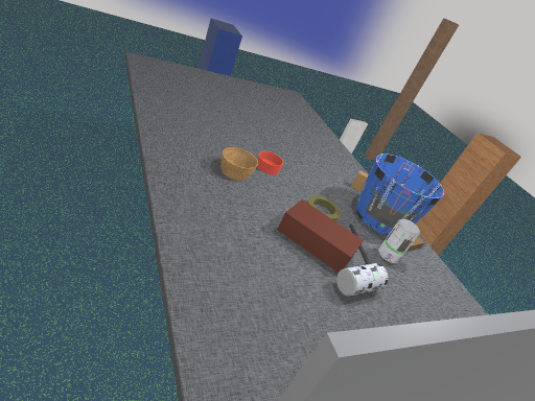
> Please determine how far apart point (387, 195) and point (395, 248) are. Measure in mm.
163
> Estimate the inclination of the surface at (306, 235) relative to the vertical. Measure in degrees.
1
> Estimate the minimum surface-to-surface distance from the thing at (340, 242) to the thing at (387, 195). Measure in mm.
181
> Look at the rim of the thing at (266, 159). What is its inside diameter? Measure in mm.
81
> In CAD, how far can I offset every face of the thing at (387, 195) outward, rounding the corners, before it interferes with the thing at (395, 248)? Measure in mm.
52
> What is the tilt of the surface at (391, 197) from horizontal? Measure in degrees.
83
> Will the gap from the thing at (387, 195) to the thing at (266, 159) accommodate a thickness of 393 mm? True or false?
false
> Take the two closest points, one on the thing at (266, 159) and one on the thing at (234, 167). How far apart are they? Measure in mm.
44
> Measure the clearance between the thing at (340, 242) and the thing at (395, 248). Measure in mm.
101
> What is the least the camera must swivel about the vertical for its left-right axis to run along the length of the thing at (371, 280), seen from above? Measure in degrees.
28
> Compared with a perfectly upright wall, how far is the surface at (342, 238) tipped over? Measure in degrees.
90
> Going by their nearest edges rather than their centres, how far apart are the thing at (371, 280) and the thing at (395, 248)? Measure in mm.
118
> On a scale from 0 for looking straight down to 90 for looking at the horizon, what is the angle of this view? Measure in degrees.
57
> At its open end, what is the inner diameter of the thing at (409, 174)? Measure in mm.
226
